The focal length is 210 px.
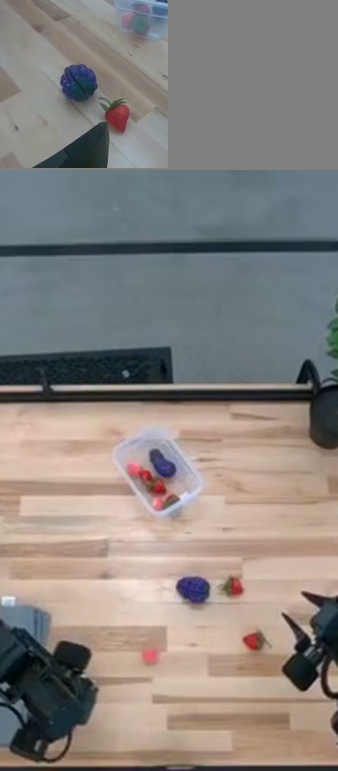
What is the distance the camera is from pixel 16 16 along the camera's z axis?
1.490ft

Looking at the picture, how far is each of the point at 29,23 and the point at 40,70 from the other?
0.432 feet

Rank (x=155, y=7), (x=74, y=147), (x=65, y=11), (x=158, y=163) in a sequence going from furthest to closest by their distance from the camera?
(x=65, y=11) > (x=155, y=7) > (x=158, y=163) > (x=74, y=147)

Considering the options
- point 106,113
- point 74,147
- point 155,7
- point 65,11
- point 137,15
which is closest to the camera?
point 74,147

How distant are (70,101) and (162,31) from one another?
21.6 cm

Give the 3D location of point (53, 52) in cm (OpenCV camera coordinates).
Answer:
(-5.0, -5.4, 38.6)

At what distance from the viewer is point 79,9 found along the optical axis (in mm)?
472

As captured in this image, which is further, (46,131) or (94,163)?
(46,131)

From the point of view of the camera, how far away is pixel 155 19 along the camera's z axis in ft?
1.17

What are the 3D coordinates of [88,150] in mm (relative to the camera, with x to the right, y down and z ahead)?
(1, 23, 74)

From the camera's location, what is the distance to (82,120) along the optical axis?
0.962 feet

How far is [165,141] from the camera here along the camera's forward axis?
0.867 ft

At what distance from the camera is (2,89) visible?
1.094ft

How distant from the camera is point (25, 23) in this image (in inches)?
17.32

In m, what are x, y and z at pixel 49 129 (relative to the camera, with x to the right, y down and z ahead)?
(-0.043, 0.059, 0.287)

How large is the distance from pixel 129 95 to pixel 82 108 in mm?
73

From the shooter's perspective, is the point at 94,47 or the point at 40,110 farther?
the point at 94,47

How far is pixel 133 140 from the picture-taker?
26.8 cm

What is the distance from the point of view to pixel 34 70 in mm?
358

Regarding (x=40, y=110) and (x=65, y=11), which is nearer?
(x=40, y=110)

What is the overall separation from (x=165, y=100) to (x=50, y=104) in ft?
0.55

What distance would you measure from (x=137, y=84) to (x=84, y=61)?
0.10 meters

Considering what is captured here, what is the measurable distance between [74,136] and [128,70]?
0.14m
